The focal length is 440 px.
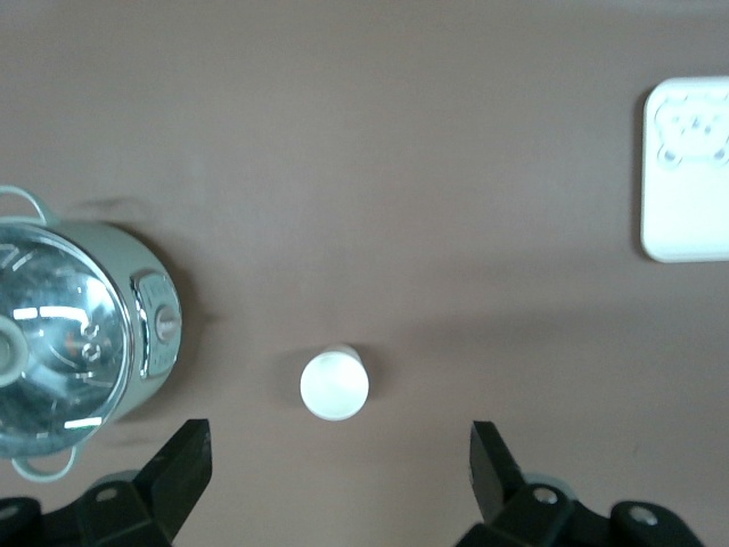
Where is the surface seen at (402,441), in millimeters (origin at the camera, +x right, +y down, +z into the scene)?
(46, 219, 591)

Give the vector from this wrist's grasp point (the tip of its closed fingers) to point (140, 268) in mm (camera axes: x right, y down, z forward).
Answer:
(-243, -73, 325)

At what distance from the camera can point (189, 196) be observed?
56.2 centimetres

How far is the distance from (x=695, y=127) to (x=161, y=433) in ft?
2.62

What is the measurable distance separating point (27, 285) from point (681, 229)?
786 millimetres

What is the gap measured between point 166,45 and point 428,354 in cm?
51.3

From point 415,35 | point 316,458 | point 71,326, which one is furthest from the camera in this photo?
point 316,458

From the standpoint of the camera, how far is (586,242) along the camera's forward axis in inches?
22.28

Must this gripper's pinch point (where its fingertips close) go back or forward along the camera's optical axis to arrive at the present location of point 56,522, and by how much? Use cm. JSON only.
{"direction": "back", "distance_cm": 6.2}

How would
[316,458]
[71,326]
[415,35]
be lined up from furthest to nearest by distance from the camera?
[316,458]
[415,35]
[71,326]

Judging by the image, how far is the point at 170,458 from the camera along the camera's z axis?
0.12 m

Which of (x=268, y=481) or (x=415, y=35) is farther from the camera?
(x=268, y=481)

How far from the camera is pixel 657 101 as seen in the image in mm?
546

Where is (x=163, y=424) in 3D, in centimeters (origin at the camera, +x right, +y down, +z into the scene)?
(-27.5, 19.6, 59.0)

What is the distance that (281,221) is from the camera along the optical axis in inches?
22.24

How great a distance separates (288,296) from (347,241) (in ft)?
0.35

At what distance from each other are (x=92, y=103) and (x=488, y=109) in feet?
1.63

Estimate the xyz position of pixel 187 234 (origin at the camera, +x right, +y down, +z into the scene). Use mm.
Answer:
(-233, -57, 566)

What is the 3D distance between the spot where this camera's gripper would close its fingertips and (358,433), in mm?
450

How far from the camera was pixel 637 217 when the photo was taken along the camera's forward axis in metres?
0.56

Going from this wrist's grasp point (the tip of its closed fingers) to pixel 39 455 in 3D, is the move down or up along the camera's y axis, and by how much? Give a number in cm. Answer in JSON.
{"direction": "down", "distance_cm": 11.8}

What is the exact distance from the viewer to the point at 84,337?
0.47m

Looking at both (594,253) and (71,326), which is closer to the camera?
(71,326)

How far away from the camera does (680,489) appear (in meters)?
0.60

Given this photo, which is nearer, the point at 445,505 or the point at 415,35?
the point at 415,35

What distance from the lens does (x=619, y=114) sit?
1.809 feet

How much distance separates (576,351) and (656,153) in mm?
271
